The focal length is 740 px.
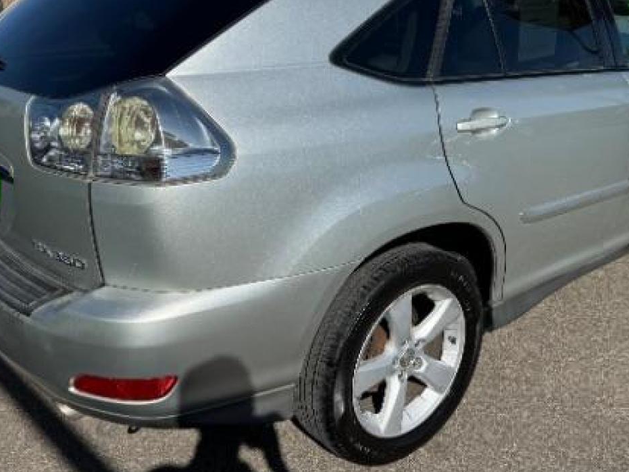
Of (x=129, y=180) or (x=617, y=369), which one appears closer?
(x=129, y=180)

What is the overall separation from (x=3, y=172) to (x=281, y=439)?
4.24ft

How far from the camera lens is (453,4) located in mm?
2405

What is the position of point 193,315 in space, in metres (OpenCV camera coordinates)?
(-0.30, 0.20, 1.90)

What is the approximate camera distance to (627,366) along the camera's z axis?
304 cm

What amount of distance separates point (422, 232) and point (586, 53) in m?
1.13

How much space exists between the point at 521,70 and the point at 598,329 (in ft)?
4.57

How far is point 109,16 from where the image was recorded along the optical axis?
88.0 inches

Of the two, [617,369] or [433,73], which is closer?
[433,73]

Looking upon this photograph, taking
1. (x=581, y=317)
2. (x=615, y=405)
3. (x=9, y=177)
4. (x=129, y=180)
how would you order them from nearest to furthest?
(x=129, y=180) → (x=9, y=177) → (x=615, y=405) → (x=581, y=317)

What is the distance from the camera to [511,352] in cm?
317

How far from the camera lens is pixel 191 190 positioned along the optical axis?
6.05 feet

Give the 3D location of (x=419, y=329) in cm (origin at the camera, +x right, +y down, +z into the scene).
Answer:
(36, 32, 251)

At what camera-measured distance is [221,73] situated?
75.6 inches

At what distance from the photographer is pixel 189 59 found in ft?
6.27

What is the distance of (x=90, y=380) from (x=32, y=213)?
0.50m

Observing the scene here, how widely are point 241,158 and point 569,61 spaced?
61.4 inches

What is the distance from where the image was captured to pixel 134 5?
219 centimetres

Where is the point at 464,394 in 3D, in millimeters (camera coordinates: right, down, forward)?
(564, 594, 2776)

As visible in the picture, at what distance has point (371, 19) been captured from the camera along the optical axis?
218 cm

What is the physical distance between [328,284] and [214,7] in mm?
836

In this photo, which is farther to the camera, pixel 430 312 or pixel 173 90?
pixel 430 312

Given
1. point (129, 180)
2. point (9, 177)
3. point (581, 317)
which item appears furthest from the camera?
point (581, 317)
